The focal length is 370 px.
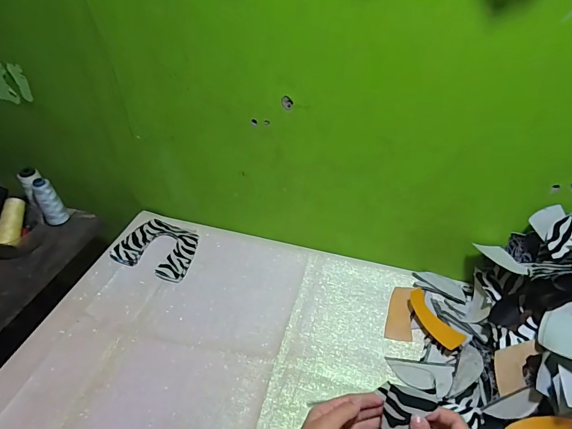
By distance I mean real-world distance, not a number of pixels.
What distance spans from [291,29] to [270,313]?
1.629ft

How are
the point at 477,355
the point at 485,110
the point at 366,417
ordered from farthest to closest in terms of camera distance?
1. the point at 477,355
2. the point at 485,110
3. the point at 366,417

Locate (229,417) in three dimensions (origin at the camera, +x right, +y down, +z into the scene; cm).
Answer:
(-8.5, 31.3, 57.9)

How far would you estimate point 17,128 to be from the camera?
87.7cm

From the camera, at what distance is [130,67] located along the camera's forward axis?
67.5cm

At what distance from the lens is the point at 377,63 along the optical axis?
55.6 cm

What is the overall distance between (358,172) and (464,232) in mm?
230

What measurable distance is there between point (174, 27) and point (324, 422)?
1.979 ft

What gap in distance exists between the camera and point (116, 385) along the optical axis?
62.9 centimetres

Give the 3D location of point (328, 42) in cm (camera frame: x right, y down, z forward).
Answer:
(6.6, -25.9, 55.8)

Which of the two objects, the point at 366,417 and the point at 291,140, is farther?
the point at 291,140

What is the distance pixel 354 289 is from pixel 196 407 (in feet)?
1.175

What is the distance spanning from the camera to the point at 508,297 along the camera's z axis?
0.617 meters

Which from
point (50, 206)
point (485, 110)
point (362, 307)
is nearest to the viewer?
point (485, 110)

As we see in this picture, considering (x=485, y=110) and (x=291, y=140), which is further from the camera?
(x=291, y=140)

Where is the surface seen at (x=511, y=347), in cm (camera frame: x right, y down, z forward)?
(35.5, 21.0, 56.3)

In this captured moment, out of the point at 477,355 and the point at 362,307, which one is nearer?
the point at 477,355

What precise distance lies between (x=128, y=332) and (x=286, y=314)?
28.8 cm

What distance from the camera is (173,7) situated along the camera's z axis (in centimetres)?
59.0

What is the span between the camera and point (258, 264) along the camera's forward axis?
2.634ft

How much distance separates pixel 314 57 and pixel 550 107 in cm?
35.5

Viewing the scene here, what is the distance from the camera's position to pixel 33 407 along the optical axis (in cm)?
59.7

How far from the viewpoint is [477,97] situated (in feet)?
1.773
